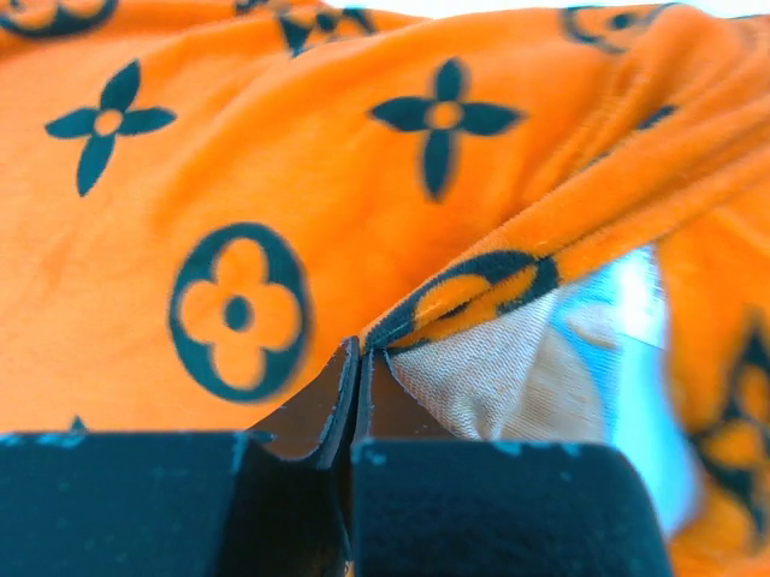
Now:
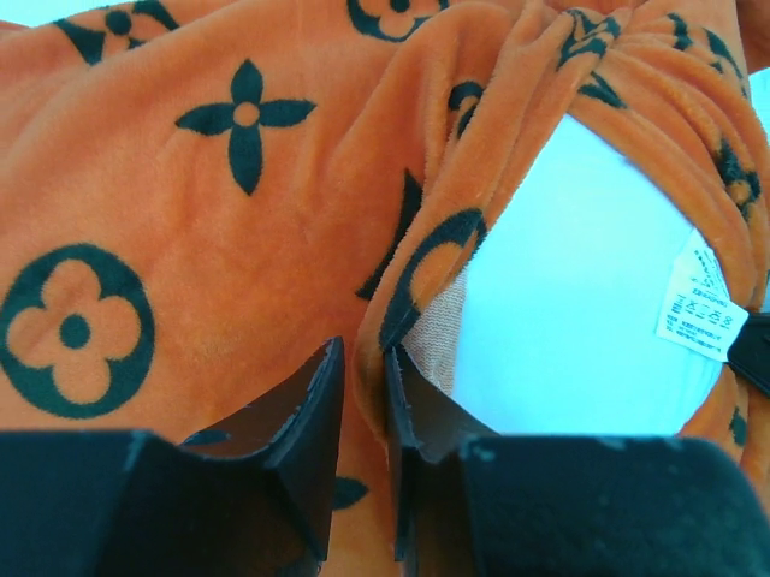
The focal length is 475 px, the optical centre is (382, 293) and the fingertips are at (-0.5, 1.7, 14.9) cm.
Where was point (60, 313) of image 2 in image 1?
[228, 292]
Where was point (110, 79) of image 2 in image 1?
[312, 64]
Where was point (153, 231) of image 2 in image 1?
[328, 222]
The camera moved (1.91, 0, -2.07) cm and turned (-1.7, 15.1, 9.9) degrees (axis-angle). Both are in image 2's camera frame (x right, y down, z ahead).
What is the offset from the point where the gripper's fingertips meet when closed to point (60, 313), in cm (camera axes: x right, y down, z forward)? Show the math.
In image 1: (228, 292)
Lens distortion: small, but there's too little parallax to triangulate reliably
Depth ≈ 16.3 cm
Right of the camera ≈ -11.2 cm
Down from the camera ≈ 0.7 cm
From the fingertips = (right, down, depth) - fingertips = (-11.2, 0.7, 16.3) - (-0.5, 1.7, 14.9) = (-10.7, -1.0, 1.4) cm
Between the fingers? no
